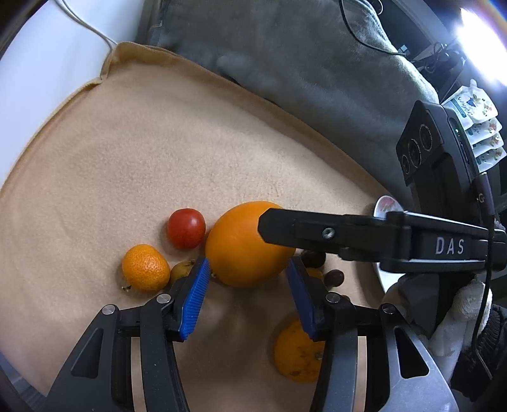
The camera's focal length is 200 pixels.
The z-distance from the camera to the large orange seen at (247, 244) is 12.4 cm.
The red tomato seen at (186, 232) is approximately 3.2 cm in width.
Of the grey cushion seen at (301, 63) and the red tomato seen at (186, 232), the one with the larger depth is the grey cushion.
